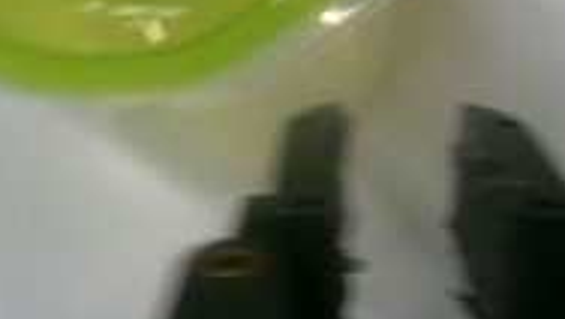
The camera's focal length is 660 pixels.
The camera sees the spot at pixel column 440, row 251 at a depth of 138 mm.
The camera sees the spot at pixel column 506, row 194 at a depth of 78 mm.
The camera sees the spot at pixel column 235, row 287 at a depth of 70 mm.
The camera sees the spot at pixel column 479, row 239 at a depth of 88 mm.
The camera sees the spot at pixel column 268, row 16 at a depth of 100 mm.
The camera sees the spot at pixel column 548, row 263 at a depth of 74 mm.
